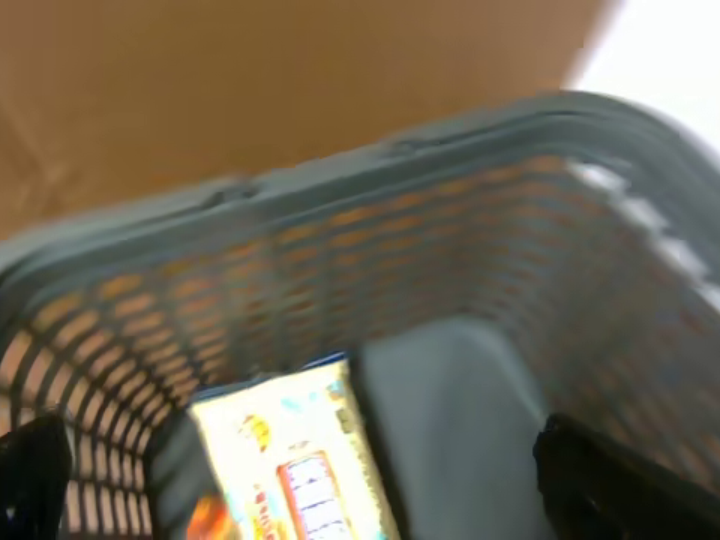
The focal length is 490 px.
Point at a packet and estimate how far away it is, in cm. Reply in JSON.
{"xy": [281, 422], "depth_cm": 38.0}
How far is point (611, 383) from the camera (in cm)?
35.4
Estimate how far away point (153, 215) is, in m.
0.258
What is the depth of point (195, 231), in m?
0.269
